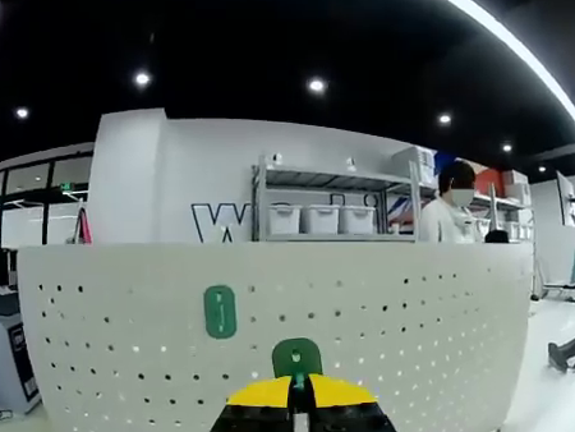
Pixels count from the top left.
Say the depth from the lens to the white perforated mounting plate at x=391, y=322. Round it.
24 centimeters
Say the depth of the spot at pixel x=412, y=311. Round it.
25 centimeters
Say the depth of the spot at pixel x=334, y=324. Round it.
23 centimeters
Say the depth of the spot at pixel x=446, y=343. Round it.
25 centimeters
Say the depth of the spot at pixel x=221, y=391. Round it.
19 centimeters
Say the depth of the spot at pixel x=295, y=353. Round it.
12 centimeters
